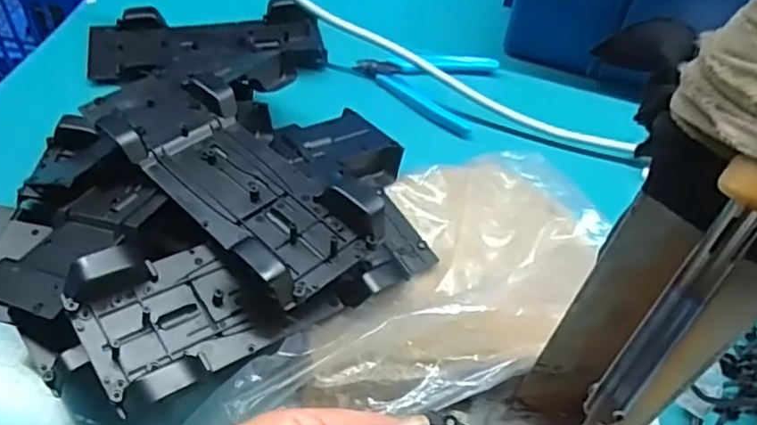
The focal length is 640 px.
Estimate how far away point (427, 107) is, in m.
0.518
